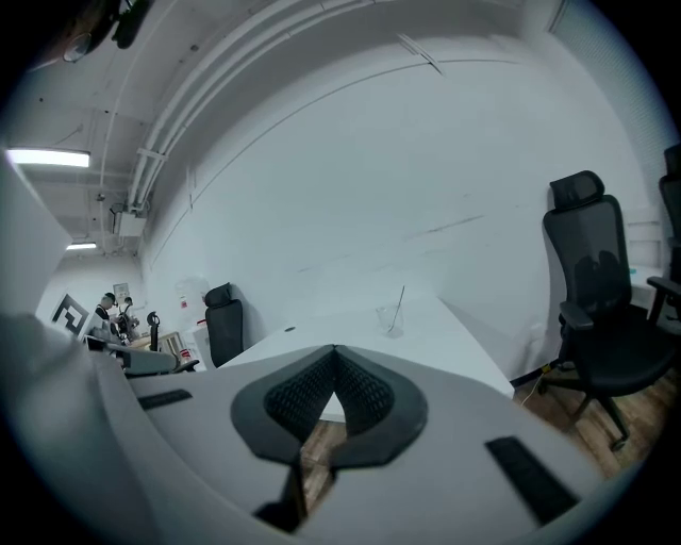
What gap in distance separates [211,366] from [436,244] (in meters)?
1.931

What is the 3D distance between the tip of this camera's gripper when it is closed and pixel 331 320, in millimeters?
754

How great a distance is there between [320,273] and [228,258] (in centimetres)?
84.6

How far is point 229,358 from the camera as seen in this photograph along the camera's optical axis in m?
1.011

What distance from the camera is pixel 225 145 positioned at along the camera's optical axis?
1.099m

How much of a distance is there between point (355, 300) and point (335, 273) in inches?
7.30

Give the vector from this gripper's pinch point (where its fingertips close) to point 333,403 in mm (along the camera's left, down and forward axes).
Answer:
(4, 221, 162)

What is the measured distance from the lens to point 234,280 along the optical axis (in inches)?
45.45

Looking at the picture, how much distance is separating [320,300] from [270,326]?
0.476 metres

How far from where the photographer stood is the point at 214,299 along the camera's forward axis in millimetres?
1106

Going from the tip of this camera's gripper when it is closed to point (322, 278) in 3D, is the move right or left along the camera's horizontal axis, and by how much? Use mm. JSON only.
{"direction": "left", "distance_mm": 85}

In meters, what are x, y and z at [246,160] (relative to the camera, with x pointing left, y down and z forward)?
(0.728, -0.850, 1.017)

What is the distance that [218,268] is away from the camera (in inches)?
47.95

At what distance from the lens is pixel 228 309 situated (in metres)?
1.074

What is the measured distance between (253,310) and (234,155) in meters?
1.300

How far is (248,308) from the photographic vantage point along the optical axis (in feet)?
3.710

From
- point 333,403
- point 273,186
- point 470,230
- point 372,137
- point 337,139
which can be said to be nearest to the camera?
point 333,403

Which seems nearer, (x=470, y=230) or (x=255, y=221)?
(x=470, y=230)

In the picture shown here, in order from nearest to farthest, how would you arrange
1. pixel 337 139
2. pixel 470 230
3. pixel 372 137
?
pixel 470 230 < pixel 372 137 < pixel 337 139

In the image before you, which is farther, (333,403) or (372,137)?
(372,137)

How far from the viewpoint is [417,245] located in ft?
2.374

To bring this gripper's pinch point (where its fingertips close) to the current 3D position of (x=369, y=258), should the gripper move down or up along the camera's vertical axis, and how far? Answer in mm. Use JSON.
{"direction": "up", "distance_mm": 106}

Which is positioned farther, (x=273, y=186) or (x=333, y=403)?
(x=273, y=186)

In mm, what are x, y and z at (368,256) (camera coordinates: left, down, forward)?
(-149, -64, 805)

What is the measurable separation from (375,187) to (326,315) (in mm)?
751

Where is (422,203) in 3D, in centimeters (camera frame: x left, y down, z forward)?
(-40.3, -31.2, 69.4)

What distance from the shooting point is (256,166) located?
986 mm
